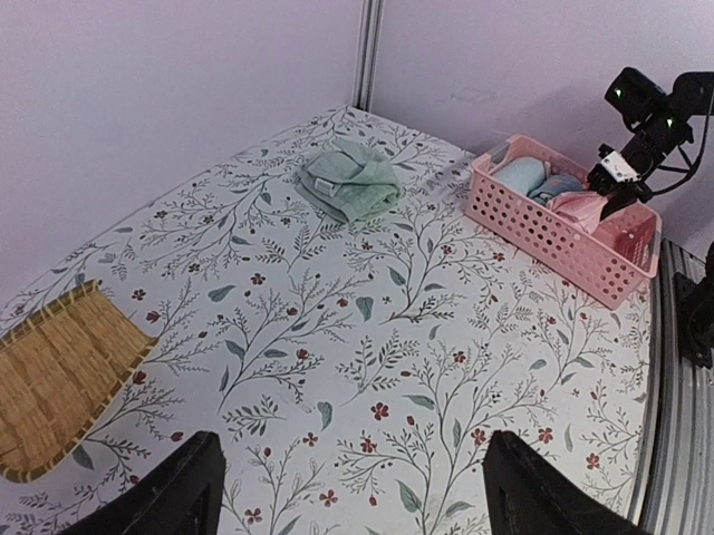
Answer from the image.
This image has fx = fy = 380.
How much farther off is point (218, 246) than point (264, 318)?
6.5 centimeters

Give the depth of point (59, 407) relative to the camera.
26.9 centimeters

How far is point (441, 338) beyond point (162, 497) as seen from the camera?
32.9 centimeters

